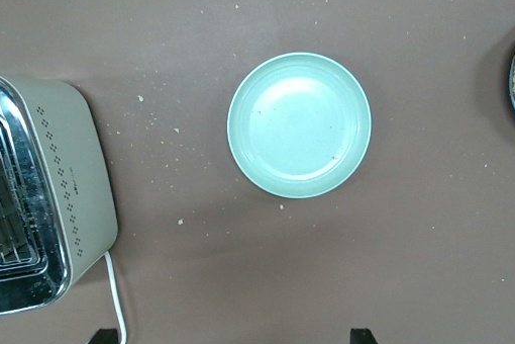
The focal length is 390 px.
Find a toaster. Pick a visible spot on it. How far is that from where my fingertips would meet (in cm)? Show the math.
Where the fingertips would meet: pixel (236, 336), depth ≈ 16.4 cm
Toaster: pixel (18, 136), depth ≈ 37.7 cm
Forward = object depth - fingertip depth = 37.7 - 16.4 = 21.3 cm
Right of the fingertips ≈ -22.5 cm
Down from the fingertips ≈ -11.3 cm
Straight-line distance = √(forward² + right² + down²) = √(21.3² + (-22.5)² + (-11.3)²) = 33.0 cm
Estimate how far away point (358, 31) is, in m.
0.541
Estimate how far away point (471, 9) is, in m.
0.540
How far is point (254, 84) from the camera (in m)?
0.539
